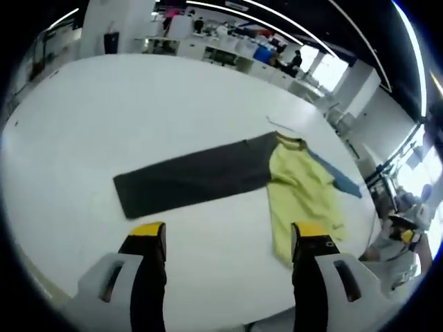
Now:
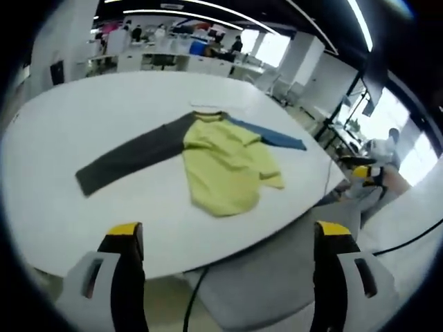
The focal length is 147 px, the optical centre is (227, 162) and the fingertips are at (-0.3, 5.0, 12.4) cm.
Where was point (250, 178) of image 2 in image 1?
[326, 230]
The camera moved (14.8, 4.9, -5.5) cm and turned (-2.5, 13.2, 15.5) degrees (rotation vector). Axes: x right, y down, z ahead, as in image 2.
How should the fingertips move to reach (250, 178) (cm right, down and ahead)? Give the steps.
In image 1: (326, 230)
Lens distortion: too large to triangulate
Estimated depth ≈ 38.4 cm
Right of the camera = (x − centre x) × depth ÷ focal length = (250 − 227) × 38.4 ÷ 147 = 6.0 cm
Down from the camera = (y − centre y) × depth ÷ focal length = (178 − 162) × 38.4 ÷ 147 = 4.2 cm
From the fingertips = (right, down, depth) − fingertips = (6.0, 4.2, 38.4) − (-0.3, 5.0, 12.4) = (6.3, -0.8, 26.0) cm
If I closed now, would that point be between the fingertips? no
